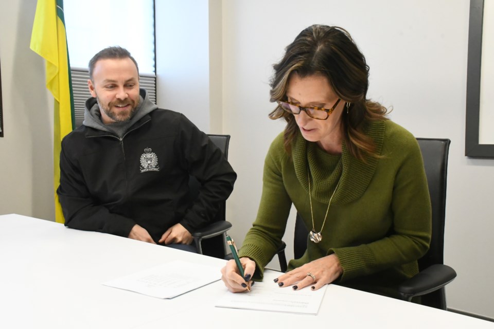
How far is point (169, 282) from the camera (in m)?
1.214
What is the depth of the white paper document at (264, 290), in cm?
107.4
